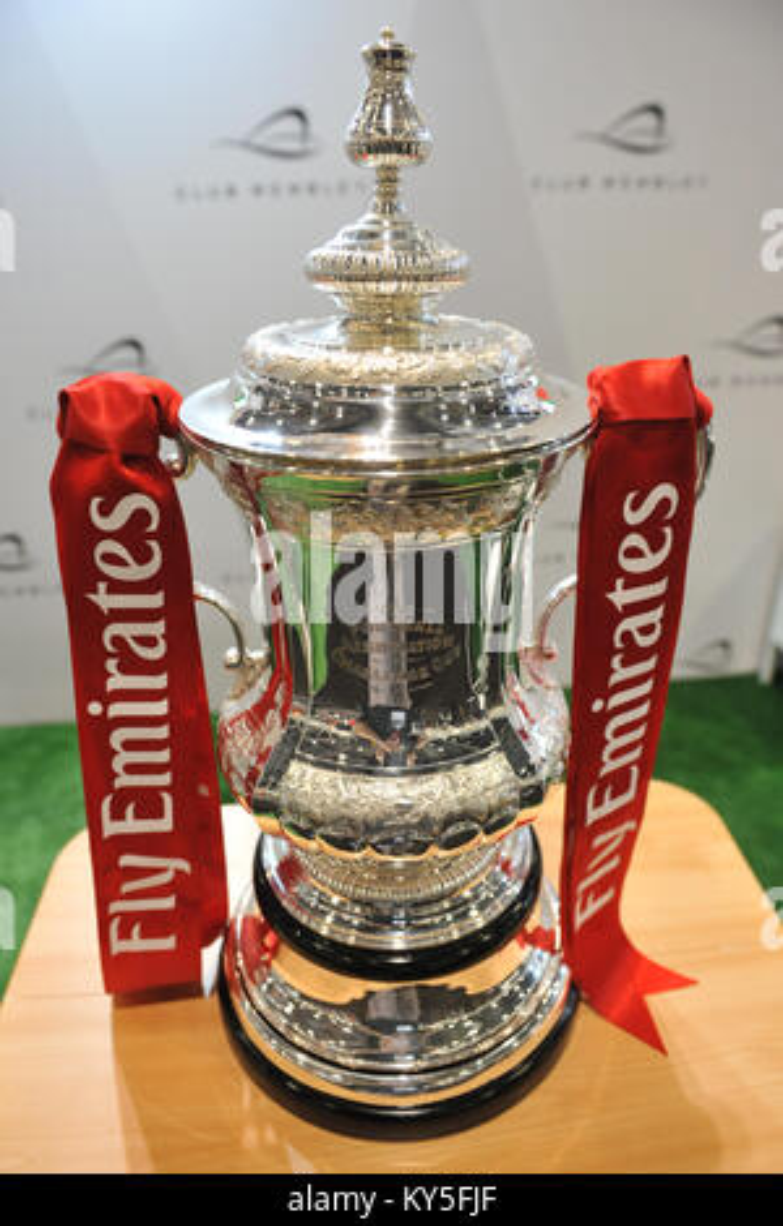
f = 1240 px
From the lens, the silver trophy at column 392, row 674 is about 0.680 meters away.
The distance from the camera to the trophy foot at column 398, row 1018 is 0.720 meters.
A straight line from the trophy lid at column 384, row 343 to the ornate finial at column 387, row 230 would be 0.059 meters long.
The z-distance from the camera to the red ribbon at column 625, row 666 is 0.728 meters.
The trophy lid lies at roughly 0.663 meters from the camera.
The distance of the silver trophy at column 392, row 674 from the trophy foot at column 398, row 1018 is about 0.207 meters.
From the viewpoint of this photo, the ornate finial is 0.659 meters away.
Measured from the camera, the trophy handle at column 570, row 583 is 0.742 meters away.
